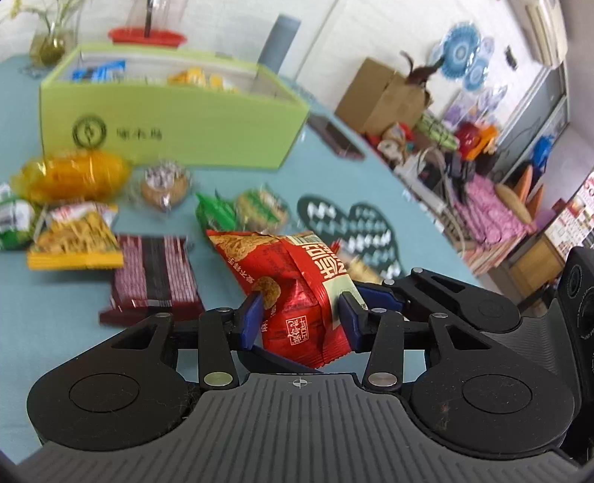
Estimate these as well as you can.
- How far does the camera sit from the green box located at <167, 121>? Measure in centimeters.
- About 21.9 cm
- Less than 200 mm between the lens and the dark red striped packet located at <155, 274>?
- Yes
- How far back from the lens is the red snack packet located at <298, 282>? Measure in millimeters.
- About 138 mm
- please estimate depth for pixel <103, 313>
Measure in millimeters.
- About 128 mm
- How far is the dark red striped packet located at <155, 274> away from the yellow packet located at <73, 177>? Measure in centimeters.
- About 10.7 cm
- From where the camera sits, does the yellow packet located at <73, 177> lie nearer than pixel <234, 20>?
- Yes
